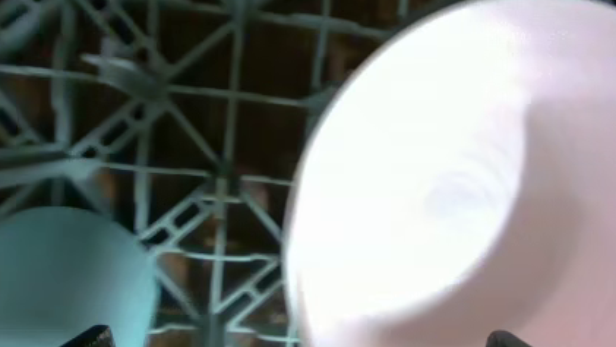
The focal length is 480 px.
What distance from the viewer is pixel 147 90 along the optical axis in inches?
8.19

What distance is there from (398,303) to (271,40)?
0.139 m

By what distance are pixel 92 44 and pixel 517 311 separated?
0.677 ft

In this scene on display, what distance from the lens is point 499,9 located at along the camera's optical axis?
0.116 m

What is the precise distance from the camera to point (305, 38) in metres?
0.234

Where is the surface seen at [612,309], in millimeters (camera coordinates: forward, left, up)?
(150, -95, -43)

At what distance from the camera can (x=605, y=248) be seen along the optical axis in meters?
0.154

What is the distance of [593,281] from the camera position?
15.5cm

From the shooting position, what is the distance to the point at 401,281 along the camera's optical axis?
160 mm

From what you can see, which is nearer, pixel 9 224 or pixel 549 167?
pixel 549 167

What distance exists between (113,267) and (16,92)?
0.323ft

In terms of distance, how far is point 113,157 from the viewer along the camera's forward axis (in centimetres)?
22.0

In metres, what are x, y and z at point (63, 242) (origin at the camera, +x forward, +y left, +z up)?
(0.174, 0.091, -0.026)

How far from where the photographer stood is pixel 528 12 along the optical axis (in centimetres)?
11.8

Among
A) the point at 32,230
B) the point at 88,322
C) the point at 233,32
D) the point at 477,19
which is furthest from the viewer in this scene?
the point at 233,32

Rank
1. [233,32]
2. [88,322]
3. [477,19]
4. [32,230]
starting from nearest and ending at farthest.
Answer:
[477,19] < [88,322] < [32,230] < [233,32]

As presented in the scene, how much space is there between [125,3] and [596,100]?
19.2 cm

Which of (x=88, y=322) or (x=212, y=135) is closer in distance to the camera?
(x=88, y=322)

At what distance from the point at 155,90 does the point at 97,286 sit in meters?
0.097

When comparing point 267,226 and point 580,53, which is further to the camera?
point 267,226

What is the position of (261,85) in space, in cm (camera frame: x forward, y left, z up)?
(23.3, 2.3, 4.3)

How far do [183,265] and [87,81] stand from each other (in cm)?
9.8

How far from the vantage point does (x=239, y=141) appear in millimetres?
232
